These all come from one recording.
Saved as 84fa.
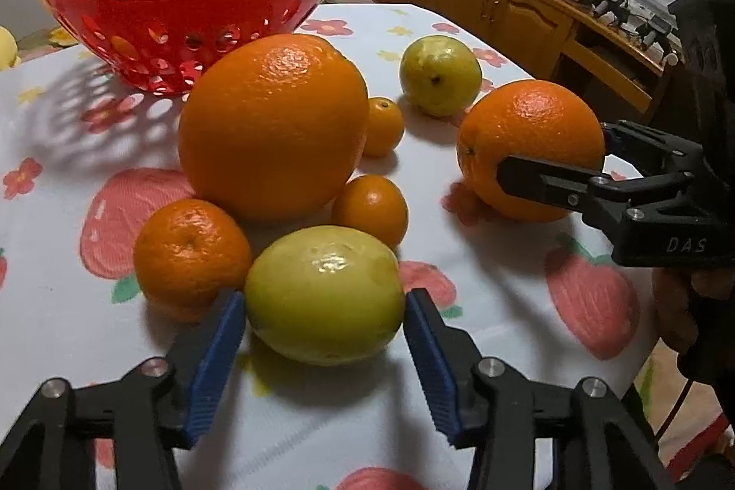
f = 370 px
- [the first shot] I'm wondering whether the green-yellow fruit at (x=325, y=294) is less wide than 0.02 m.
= No
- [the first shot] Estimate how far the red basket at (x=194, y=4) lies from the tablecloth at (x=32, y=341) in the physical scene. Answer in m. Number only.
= 0.175
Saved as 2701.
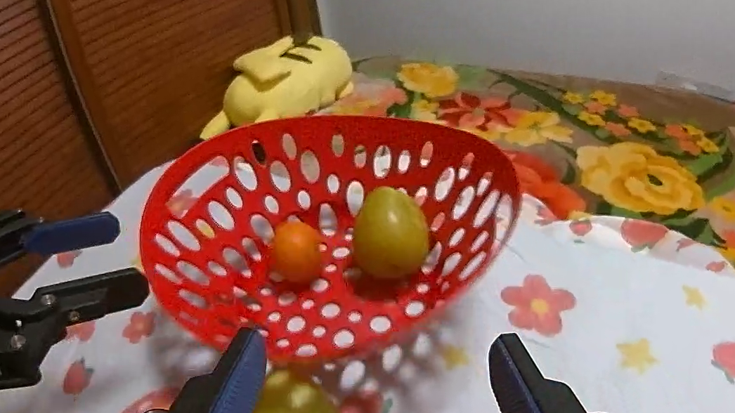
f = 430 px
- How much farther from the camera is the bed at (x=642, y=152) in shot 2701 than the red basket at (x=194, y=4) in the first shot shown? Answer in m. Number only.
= 0.744
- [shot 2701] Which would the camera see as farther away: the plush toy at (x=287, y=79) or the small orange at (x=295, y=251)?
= plush toy
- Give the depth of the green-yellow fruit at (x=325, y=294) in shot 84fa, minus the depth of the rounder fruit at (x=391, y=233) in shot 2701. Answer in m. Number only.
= -0.198
